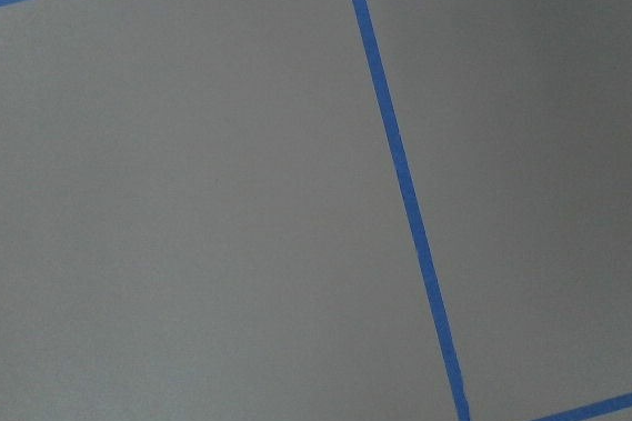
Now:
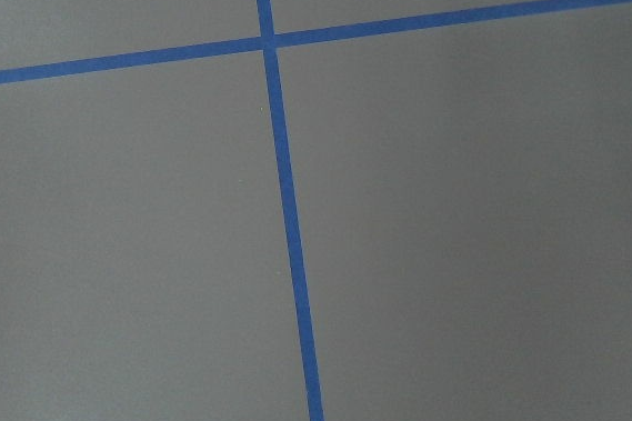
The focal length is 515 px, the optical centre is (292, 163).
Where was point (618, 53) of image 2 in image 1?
out of view
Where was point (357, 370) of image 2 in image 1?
[460, 228]
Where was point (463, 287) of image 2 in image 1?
[552, 137]
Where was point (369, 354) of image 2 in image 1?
[470, 211]
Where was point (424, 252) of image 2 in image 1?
[512, 108]
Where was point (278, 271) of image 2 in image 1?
[374, 142]
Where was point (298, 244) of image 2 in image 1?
[390, 114]
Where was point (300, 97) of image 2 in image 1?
out of view
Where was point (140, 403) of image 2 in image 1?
[256, 285]
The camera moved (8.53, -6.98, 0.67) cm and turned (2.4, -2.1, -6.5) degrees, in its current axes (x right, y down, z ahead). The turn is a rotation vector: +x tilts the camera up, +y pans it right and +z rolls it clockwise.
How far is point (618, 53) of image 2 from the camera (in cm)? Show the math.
Same point in image 1: out of view, so can't triangulate
Depth: about 37.5 cm
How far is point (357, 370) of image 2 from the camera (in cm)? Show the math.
Same point in image 1: (460, 228)
Lens distortion: small
Without the rotation = (460, 228) rotated by (-2.4, 2.1, 6.5) degrees = (472, 271)
Parallax in x = 472 - 357 = 115 px
Pixels from centre = 472 - 292 = 180 px
Depth = (focal length * move right - pixels from centre * move ahead) / parallax = (515 * 8.53 - 180 * 0.67) / 115 = (4392.95 - 120.6) / 115 = 4272.35 / 115 = 37.2 cm
